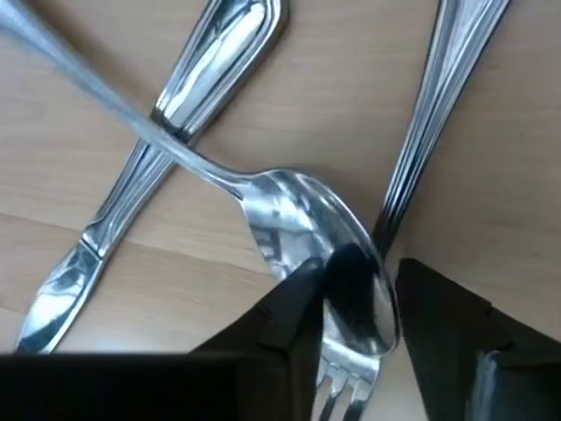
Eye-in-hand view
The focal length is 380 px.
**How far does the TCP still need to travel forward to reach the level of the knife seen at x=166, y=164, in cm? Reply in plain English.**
About 2.0 centimetres.

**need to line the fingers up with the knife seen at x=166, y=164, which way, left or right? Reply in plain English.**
Should be left.

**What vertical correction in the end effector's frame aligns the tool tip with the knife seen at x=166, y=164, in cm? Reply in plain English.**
The gripper's vertical error to the knife seen at x=166, y=164, expressed in its own frame, is 2.8 centimetres up.

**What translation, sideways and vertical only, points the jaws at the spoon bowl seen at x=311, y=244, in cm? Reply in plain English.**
Approximately 1.5 centimetres to the left and 1.2 centimetres up.

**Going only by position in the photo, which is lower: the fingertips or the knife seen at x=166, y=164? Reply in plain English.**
In the photo, the fingertips appear lower than the knife seen at x=166, y=164.

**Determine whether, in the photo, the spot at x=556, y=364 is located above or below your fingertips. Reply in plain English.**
In the photo, the spot at x=556, y=364 is below the fingertips.

